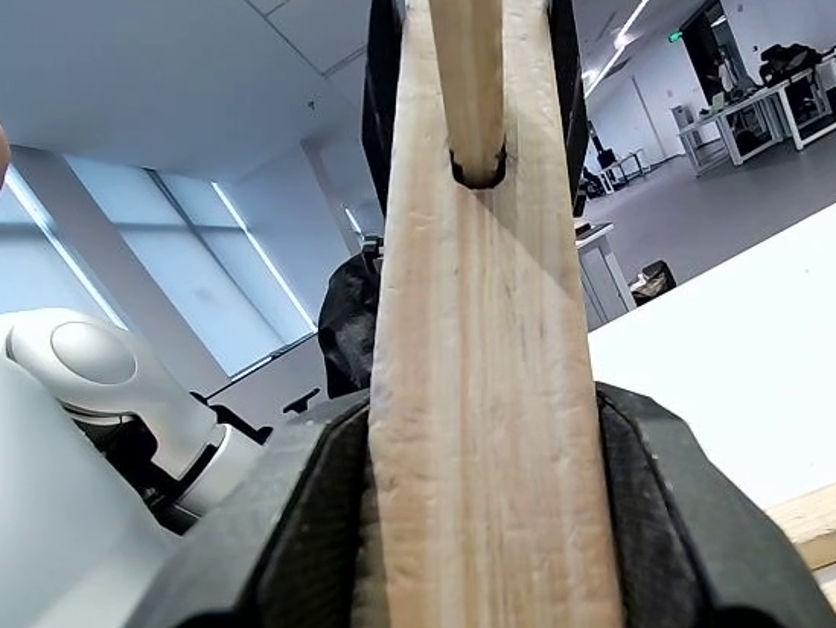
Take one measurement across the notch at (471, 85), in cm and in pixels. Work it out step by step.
True size ≈ 1.1 cm
Edges: (441, 86), (504, 84)
Size in the image = √((504 - 441)² + (86 - 84)²) = 63 px
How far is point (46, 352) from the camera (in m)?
0.27
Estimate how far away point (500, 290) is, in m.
0.09
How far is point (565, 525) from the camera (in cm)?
7.5
